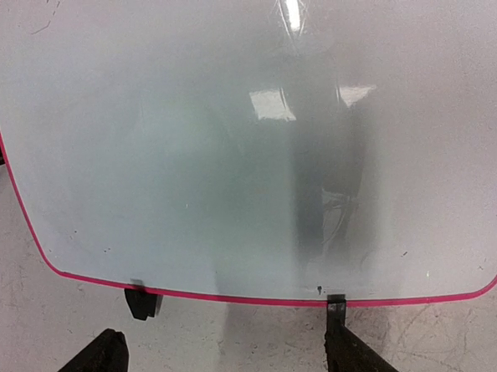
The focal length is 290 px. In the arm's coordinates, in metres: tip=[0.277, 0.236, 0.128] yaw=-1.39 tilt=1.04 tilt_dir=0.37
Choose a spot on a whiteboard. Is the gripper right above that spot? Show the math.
Whiteboard: pixel (171, 150)
Going straight down, the gripper lands at: (279, 351)
Error right in the image ≈ -0.037 m
Error up in the image ≈ 0.108 m
Image right, in the arm's axes = (cos(yaw), sin(yaw)) = (cos(-1.39), sin(-1.39)) = (0.180, -0.984)
Image up, in the arm's axes = (-sin(yaw), cos(yaw)) = (0.984, 0.180)
Move = error right · image right + error up · image up = -0.037 · (0.180, -0.984) + 0.108 · (0.984, 0.180) = (0.100, 0.056) m
New position = tip + move = (0.277, 0.236) + (0.100, 0.056) = (0.377, 0.292) m
Length of the move = √(0.100² + 0.056²) = 0.115 m
Lined up (within 0.02 m)? 0.115 ≥ 0.02, so no
